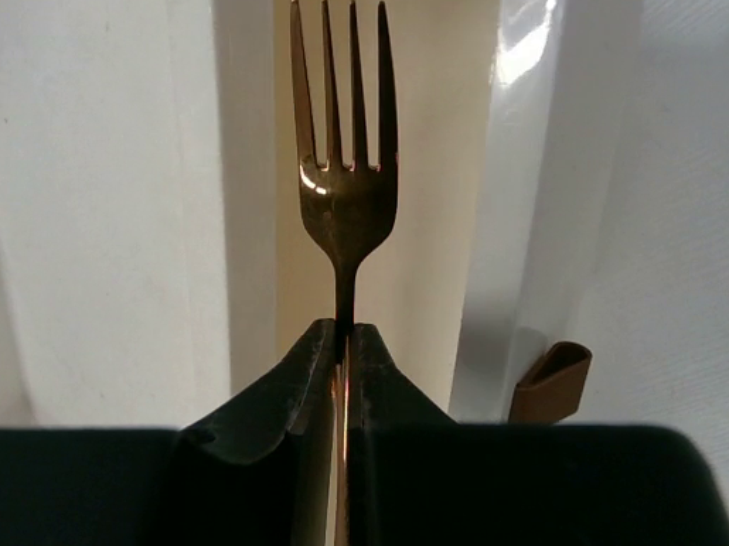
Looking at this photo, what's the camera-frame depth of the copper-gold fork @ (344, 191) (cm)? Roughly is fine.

13 centimetres

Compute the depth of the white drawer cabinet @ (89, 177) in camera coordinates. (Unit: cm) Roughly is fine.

20 centimetres

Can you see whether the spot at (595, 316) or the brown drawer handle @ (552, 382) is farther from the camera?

the spot at (595, 316)

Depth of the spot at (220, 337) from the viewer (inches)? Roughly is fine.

6 inches

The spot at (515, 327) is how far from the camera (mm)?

132 millimetres

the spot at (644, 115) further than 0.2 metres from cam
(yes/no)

yes

